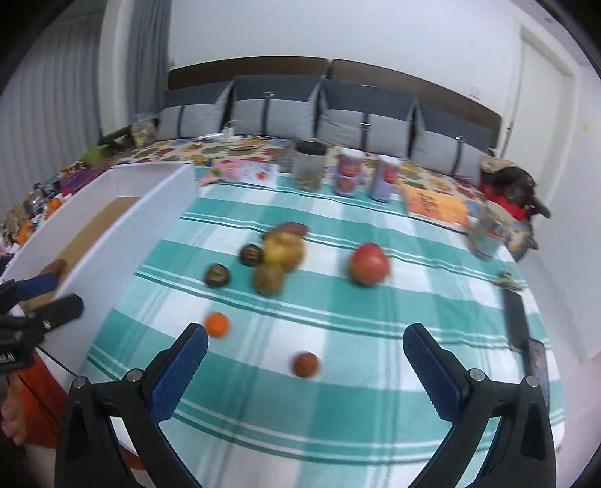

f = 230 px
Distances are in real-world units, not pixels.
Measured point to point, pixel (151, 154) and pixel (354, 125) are 121.4 cm apart.
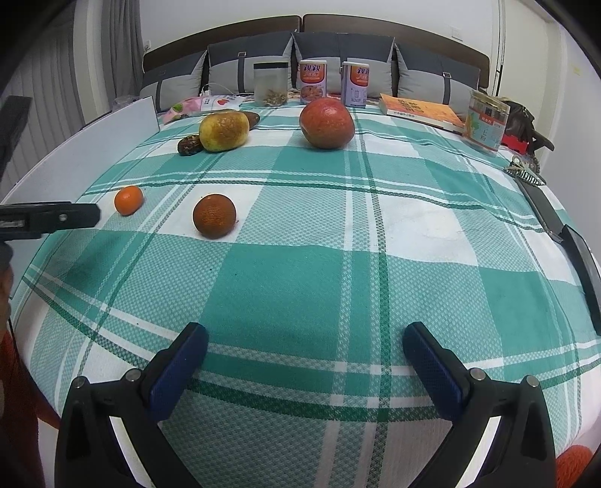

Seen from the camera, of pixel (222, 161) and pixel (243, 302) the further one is pixel (222, 161).
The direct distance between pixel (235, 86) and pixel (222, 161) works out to 124.3 cm.
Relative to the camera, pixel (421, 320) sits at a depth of 11.3 cm.
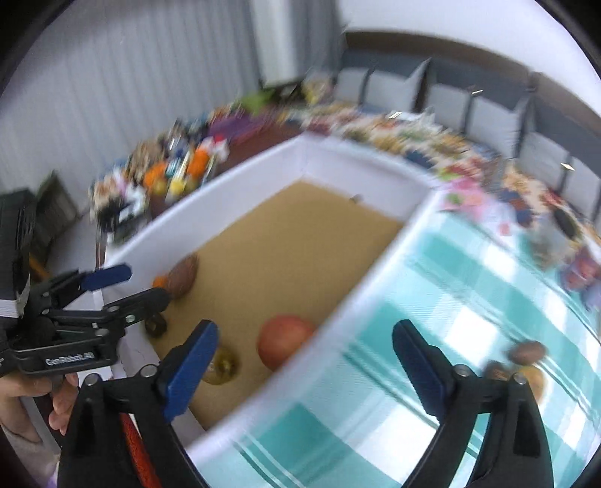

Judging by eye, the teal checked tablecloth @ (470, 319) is 26.1 cm from the camera.
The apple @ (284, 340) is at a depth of 21.8 cm.
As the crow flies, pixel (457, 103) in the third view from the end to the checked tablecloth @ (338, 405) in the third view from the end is 175.4 cm.
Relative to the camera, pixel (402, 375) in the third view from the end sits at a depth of 25.3 cm.
